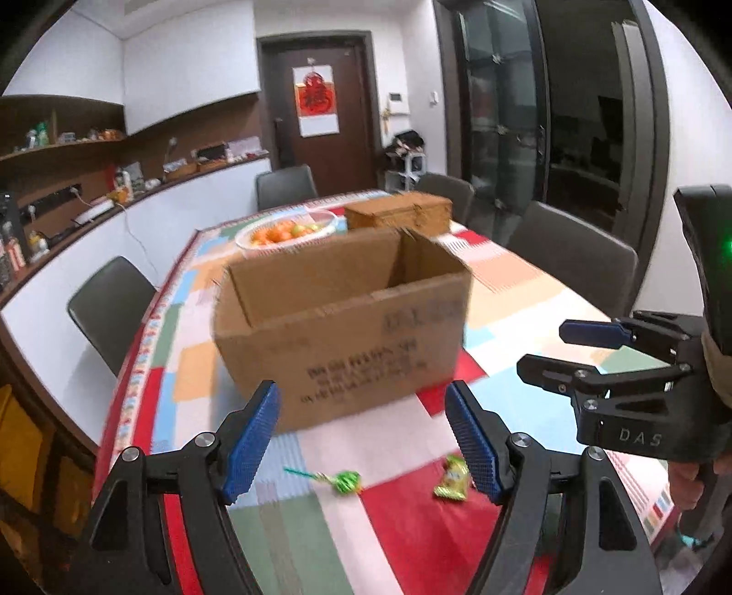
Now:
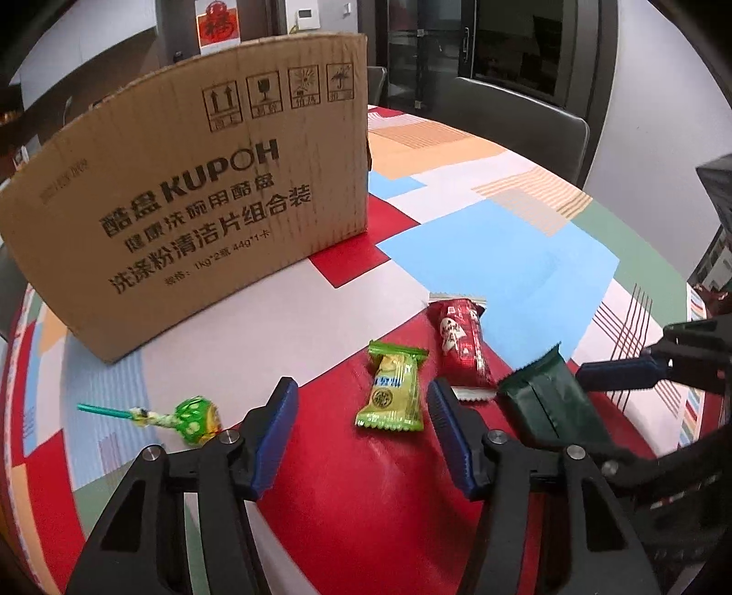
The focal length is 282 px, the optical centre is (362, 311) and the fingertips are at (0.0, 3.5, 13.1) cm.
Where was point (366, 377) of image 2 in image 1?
[442, 470]
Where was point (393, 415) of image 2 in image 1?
[453, 491]
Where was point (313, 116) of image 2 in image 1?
[437, 326]
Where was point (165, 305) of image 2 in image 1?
[325, 412]
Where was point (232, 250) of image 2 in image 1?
[375, 388]
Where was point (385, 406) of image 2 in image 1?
[450, 487]
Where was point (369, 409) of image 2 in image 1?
[441, 486]
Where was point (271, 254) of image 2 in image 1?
[396, 390]
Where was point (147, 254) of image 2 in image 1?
[328, 388]
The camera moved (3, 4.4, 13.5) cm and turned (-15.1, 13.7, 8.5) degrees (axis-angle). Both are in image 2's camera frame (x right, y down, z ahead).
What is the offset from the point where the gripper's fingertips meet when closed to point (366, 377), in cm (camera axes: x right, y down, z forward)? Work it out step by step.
Match in image 1: (442, 470)
Lens distortion: too large to triangulate
Depth ≈ 14.4 cm
Right of the camera = (x − centre x) × depth ÷ focal length = (366 − 362) × 14.4 ÷ 282 = 0.2 cm
Down from the camera = (y − centre y) × depth ÷ focal length = (377 − 311) × 14.4 ÷ 282 = 3.4 cm
Offset = (right, down, depth) − fingertips = (0.2, 3.4, 14.4) − (0.0, 3.5, 13.1) = (0.2, -0.1, 1.3) cm
Between the fingers? maybe
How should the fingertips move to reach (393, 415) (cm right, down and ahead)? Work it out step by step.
Match in image 1: (453, 491)
Lens distortion: too large to triangulate
Depth ≈ 12.1 cm
Right of the camera ≈ 1.4 cm
Down from the camera ≈ 4.7 cm
Offset = (right, down, depth) − fingertips = (1.4, 4.7, 12.1) − (0.0, 3.5, 13.1) = (1.4, 1.2, -1.0) cm
Between the fingers? yes
